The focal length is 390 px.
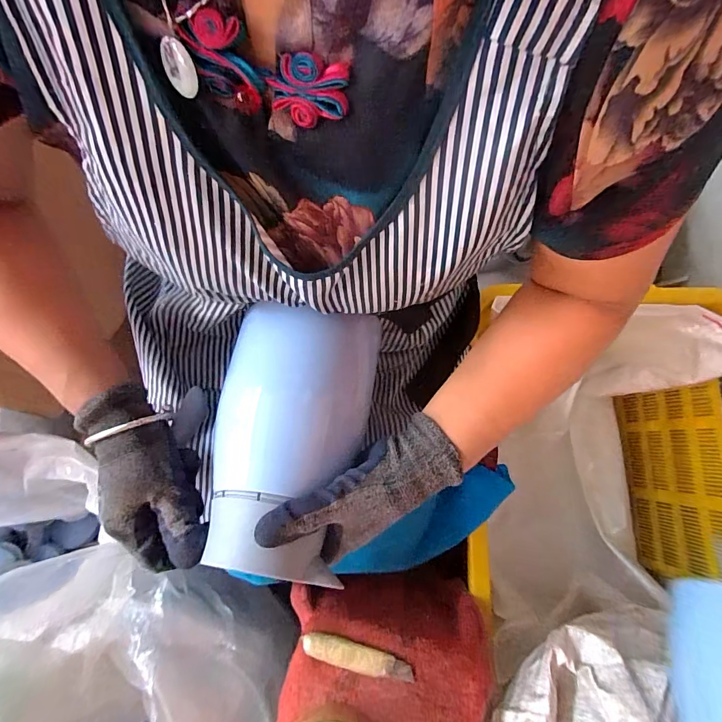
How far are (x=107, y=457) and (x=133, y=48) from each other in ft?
0.854

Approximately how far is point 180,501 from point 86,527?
0.645 m

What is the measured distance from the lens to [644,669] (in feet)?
1.323

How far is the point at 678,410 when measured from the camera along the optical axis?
0.688 meters

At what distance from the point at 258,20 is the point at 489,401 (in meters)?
0.268

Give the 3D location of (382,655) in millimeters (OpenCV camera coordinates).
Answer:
(22, 294, 387)

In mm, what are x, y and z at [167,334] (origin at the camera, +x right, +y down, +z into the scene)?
(-196, -27, 393)

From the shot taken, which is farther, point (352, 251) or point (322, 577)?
point (322, 577)

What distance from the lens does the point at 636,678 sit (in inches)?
15.86

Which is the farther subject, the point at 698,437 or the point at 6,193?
the point at 698,437

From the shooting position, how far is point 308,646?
0.386 meters

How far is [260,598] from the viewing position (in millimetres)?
555

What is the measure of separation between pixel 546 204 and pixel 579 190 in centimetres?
3.2

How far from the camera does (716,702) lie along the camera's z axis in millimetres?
350

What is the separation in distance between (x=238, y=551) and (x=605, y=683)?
40.5 cm

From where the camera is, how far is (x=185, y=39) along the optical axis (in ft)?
0.522

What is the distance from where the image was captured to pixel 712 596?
38.7cm

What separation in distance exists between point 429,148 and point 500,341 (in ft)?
0.571

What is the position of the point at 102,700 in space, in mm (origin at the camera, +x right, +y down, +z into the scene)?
(-282, 370, 422)

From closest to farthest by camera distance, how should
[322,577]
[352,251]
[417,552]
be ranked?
[352,251] < [322,577] < [417,552]

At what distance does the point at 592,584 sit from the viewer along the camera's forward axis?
673 millimetres

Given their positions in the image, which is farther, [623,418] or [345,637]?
[623,418]

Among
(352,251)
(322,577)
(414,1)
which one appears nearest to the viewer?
(414,1)
